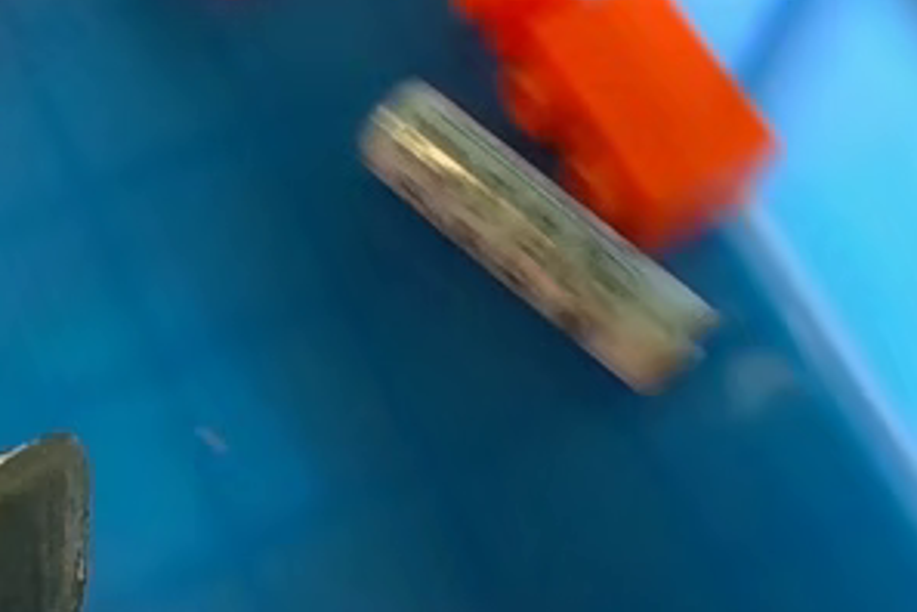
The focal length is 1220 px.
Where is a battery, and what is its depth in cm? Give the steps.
Pixel: (588, 282)
Edge pixels: (374, 109), (690, 362)
Size in the image = √((690 − 374)² + (362 − 109)²) = 405 px
Actual size ≈ 5.0 cm
Distance from the camera = focal length × actual size ÷ size in the image = 1220 × 5.0 ÷ 405 = 15.1 cm
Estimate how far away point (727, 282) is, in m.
0.154
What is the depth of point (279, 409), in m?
0.147
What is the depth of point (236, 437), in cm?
14.5
